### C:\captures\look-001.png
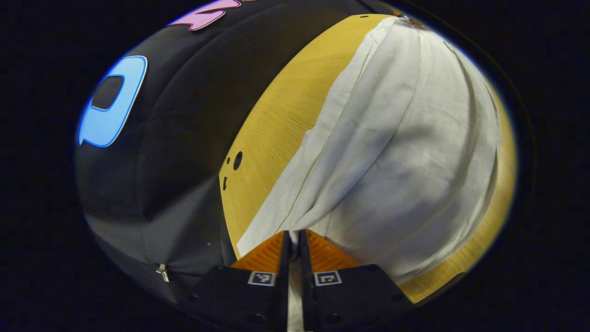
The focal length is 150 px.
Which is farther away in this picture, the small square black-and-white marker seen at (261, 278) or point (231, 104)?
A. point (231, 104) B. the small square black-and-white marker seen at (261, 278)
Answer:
A
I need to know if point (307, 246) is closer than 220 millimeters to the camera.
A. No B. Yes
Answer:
B
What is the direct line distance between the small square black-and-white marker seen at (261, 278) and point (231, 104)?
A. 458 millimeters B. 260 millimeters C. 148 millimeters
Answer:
A
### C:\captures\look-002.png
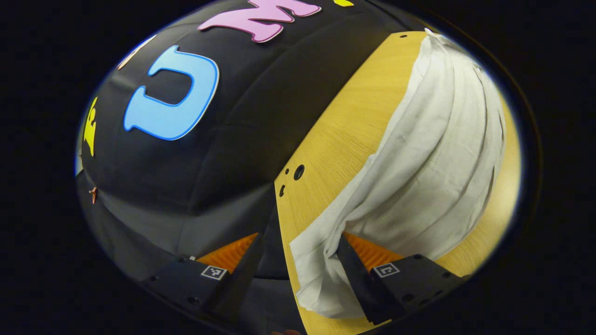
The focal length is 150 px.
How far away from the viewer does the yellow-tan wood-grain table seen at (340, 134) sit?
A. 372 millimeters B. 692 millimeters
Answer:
A
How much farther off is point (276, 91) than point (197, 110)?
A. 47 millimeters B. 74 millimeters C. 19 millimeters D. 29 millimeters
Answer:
B
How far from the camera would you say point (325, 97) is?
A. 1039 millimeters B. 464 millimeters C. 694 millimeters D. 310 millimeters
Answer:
B
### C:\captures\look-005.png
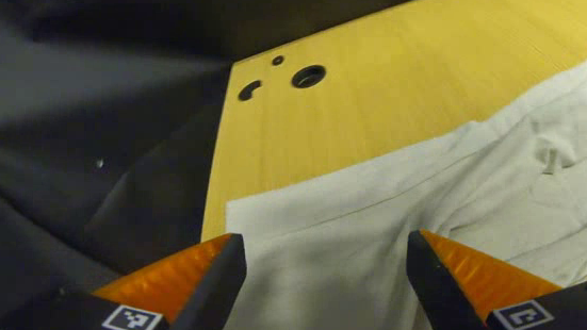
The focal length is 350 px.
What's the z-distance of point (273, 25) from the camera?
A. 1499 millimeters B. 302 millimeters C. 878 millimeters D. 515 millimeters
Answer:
D
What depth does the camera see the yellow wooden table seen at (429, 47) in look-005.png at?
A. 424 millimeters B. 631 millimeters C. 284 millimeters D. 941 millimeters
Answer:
A
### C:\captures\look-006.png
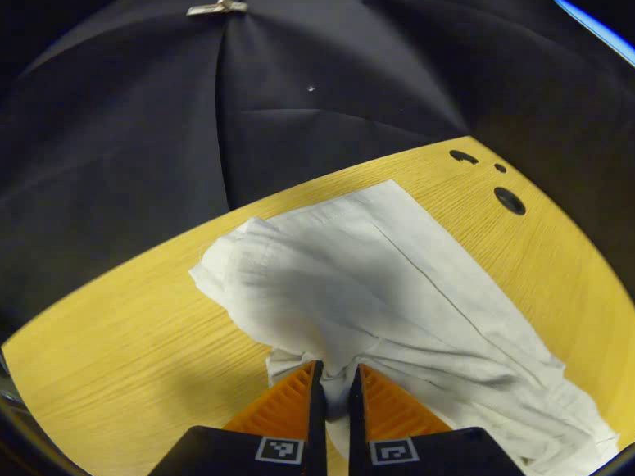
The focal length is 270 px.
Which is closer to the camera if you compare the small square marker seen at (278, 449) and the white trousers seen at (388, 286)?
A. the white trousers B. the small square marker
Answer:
B
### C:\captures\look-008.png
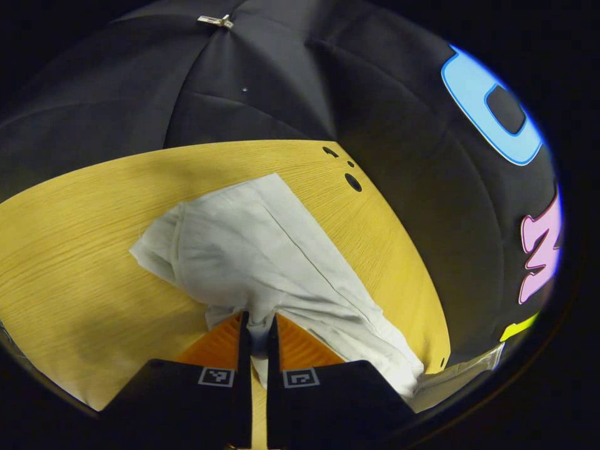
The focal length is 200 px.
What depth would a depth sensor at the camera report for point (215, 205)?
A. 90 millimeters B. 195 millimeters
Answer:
B
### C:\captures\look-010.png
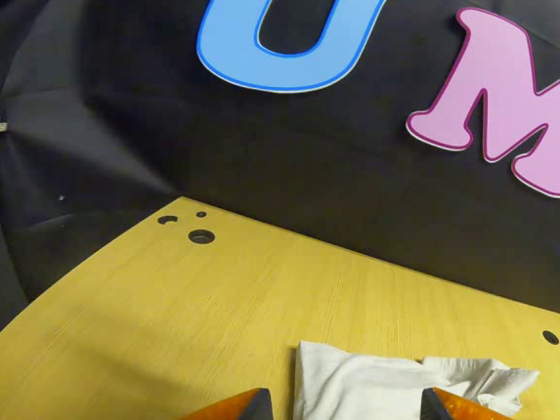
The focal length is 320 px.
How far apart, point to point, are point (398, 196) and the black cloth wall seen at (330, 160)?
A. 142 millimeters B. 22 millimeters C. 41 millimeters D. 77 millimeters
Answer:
A
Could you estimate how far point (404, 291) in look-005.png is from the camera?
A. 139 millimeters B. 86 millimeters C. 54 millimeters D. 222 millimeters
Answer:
D
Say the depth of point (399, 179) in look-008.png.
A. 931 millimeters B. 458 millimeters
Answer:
B
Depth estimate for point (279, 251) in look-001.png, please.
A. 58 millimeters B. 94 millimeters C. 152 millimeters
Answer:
B
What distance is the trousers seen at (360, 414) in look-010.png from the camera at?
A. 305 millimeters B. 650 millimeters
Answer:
A
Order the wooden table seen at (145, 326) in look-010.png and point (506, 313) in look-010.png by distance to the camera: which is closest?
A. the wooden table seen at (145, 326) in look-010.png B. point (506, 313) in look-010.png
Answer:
A
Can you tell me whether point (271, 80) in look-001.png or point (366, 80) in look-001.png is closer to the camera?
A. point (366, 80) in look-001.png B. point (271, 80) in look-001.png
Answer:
A
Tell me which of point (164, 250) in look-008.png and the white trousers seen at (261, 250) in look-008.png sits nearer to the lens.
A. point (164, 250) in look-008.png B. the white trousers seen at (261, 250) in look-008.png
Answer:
A
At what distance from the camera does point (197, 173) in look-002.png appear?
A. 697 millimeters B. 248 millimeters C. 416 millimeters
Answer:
C
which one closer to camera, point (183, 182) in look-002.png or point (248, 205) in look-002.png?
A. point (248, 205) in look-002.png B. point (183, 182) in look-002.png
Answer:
B
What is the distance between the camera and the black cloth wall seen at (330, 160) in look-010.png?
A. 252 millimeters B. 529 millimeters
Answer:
B
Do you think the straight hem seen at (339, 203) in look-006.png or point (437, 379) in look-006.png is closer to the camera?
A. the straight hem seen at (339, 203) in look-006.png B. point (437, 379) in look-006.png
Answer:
B
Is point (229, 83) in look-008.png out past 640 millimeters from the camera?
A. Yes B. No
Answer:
B
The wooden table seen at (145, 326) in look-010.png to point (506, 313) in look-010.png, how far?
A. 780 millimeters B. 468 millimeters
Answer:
A
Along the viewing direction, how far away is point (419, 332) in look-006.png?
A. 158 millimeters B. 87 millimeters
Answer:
A
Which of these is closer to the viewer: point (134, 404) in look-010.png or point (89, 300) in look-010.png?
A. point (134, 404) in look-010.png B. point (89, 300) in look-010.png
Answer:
A
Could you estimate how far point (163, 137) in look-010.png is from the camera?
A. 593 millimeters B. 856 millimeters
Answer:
A
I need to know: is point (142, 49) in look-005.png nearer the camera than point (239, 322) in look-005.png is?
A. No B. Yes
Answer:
A
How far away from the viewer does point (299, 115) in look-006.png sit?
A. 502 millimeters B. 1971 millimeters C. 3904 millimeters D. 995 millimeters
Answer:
A
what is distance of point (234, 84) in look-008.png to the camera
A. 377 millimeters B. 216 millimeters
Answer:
A
